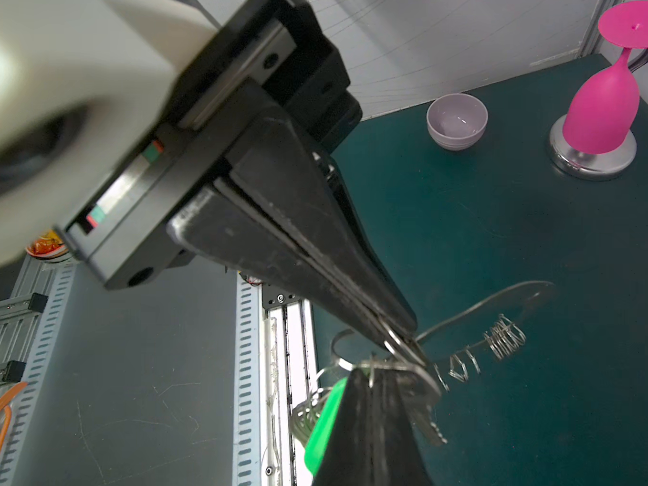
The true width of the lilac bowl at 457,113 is 123 mm.
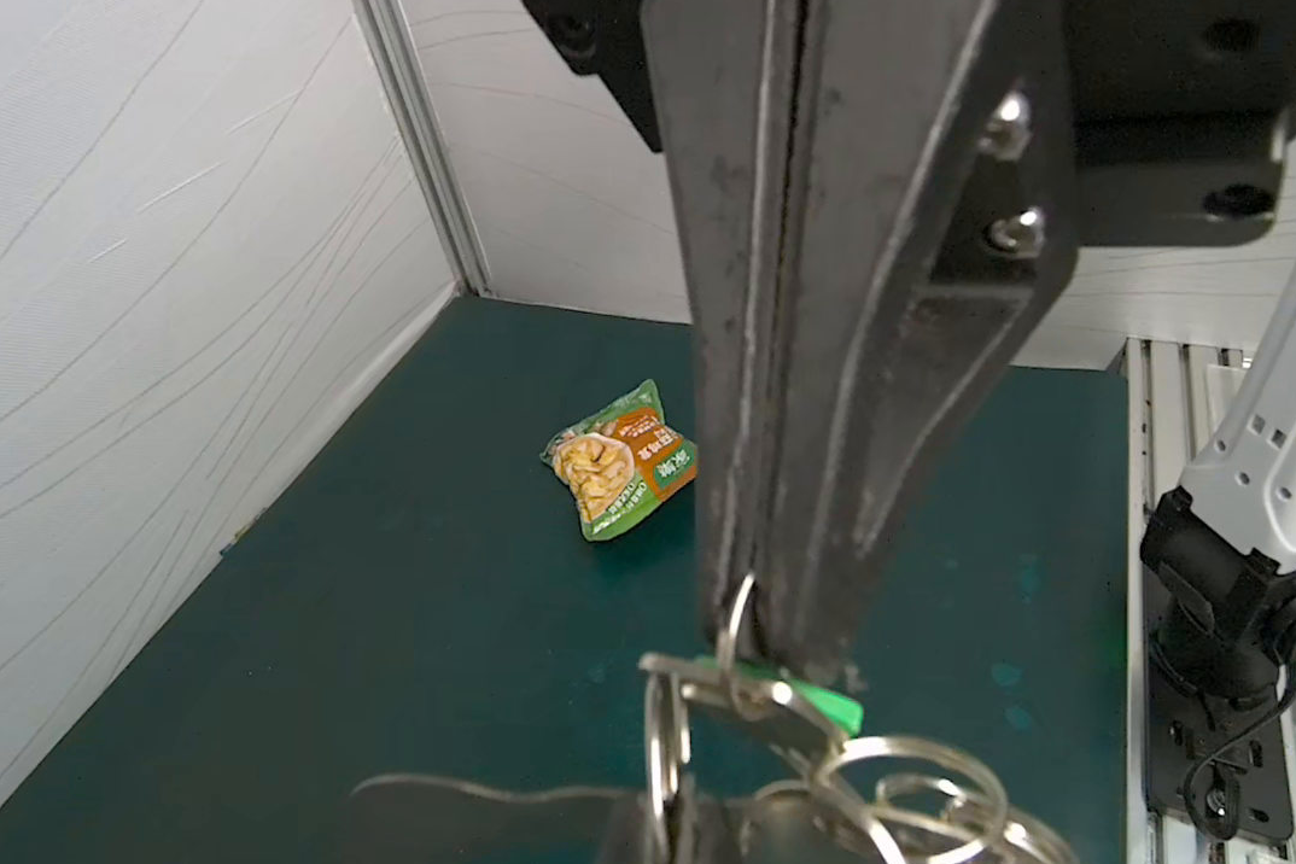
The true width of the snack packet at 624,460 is 100 mm.
